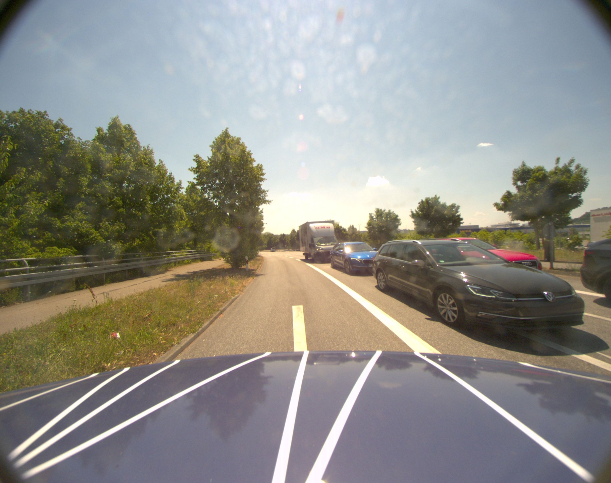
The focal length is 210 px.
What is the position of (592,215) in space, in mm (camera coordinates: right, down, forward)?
(99249, -9833, 74503)

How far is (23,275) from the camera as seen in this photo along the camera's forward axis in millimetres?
6016

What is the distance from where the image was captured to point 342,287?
7.57 meters

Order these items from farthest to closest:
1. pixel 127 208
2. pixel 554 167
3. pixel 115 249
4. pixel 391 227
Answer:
pixel 391 227 → pixel 554 167 → pixel 127 208 → pixel 115 249

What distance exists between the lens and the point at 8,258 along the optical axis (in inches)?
250

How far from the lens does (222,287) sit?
304 inches

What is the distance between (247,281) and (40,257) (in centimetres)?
649

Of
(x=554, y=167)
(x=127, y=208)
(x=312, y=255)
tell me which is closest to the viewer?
(x=127, y=208)

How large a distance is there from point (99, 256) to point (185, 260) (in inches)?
326

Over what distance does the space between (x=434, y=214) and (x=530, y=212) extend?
12195 mm

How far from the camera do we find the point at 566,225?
2447 centimetres

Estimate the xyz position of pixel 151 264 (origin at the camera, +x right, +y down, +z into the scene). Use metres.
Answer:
(-8.69, 1.12, 11.99)

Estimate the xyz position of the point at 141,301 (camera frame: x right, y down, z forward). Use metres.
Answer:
(-4.44, 1.56, 5.76)

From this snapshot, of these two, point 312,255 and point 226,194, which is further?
point 312,255

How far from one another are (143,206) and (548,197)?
101 feet

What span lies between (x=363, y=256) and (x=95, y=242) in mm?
10945

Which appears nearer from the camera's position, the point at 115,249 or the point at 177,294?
the point at 177,294

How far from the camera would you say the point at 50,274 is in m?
7.11

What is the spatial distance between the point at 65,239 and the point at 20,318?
387 centimetres

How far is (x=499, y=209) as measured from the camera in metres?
20.8

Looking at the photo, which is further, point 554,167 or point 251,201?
point 554,167

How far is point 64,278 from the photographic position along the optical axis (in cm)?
709

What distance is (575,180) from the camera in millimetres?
16984
